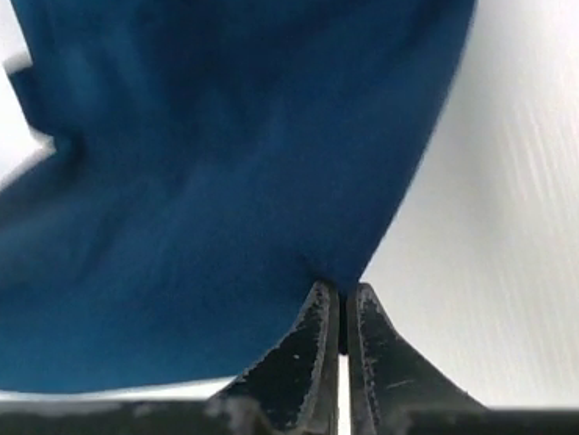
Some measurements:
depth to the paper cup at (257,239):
no paper cup in this image
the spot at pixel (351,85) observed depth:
238 millimeters
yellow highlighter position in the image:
no yellow highlighter in view
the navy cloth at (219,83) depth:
274 millimeters
